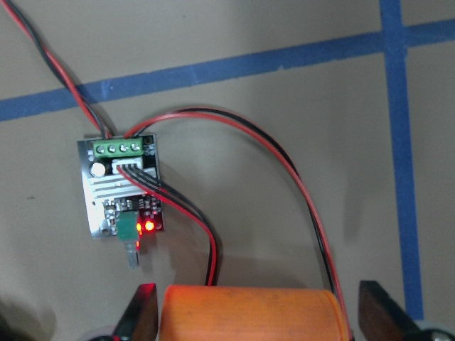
To face the orange cylinder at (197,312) head-on, the hand should translate twenty-six millimetres to the left and one millimetre down.
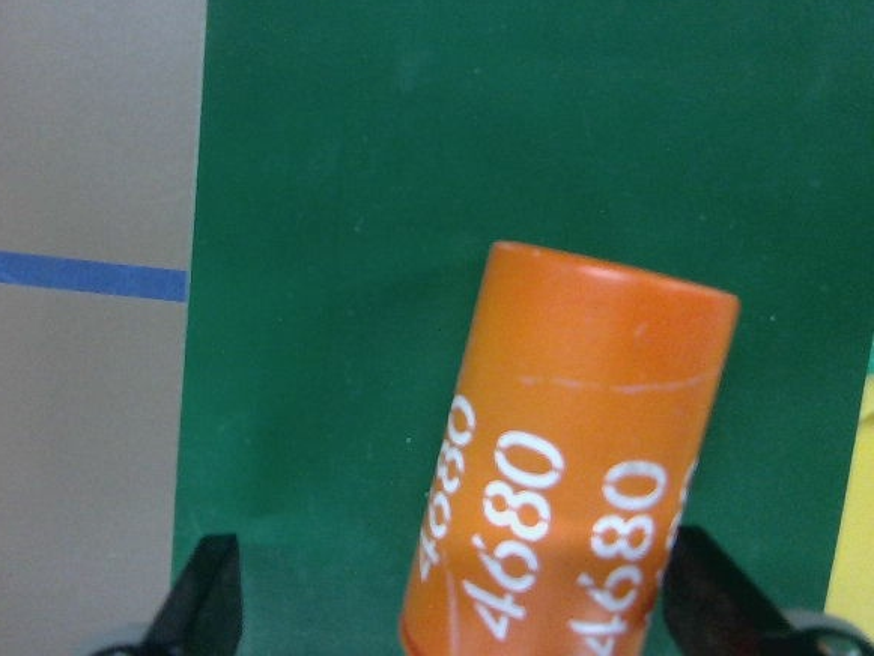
To face the orange cylinder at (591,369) head-on, the hand should translate twenty-one millimetres to the right and fifty millimetres up.
